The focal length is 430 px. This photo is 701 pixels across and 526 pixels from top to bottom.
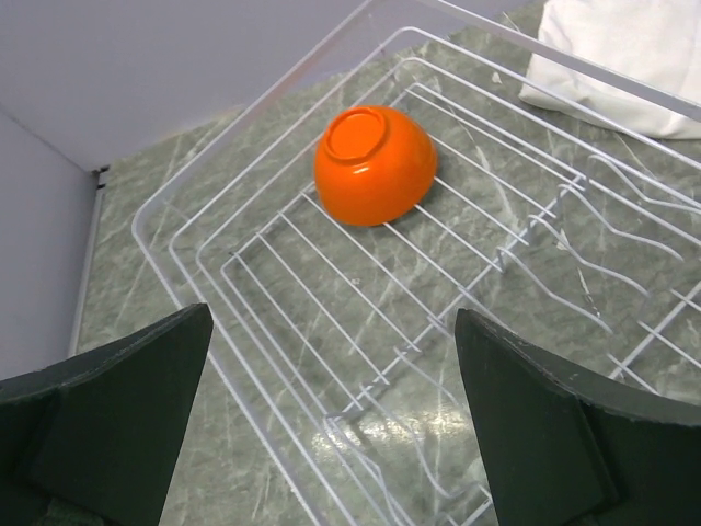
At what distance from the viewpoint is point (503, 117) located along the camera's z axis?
0.41 metres

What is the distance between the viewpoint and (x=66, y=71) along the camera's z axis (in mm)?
481

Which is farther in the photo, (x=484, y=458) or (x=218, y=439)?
(x=218, y=439)

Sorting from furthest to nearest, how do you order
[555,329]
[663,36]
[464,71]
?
[464,71] > [663,36] > [555,329]

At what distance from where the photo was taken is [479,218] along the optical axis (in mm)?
378

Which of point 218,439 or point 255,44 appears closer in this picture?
point 218,439

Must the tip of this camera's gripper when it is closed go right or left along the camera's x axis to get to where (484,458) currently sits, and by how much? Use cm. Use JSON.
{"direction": "right", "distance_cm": 4.3}

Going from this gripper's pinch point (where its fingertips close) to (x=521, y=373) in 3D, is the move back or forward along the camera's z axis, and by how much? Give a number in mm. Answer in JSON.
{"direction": "back", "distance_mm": 58}

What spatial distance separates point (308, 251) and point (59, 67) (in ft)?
1.17

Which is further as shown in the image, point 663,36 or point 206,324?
point 663,36

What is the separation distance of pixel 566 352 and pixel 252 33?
1.448ft

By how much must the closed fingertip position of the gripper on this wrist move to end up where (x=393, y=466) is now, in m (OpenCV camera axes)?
(0.039, 0.132, 0.169)

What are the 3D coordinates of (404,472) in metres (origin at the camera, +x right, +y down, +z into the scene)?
(0.041, 0.153, 0.314)

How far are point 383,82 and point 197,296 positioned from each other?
1.022ft

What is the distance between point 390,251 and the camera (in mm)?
393

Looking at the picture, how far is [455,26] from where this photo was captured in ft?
1.57

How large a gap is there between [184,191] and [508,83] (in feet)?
1.25

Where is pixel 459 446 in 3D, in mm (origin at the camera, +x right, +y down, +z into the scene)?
(80, 131, 310)

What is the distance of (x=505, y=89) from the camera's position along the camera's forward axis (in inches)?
16.69

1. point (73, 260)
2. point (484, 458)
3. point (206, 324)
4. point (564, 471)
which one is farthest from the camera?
point (73, 260)

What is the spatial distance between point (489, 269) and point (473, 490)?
0.17m

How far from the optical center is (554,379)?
85 millimetres

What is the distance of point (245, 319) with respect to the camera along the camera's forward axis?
1.358ft

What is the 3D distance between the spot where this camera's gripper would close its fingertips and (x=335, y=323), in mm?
232

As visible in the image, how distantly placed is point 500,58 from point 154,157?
1.430 feet

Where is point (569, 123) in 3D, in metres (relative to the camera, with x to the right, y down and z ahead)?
(0.200, -0.129, 0.386)

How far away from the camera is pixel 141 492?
104mm
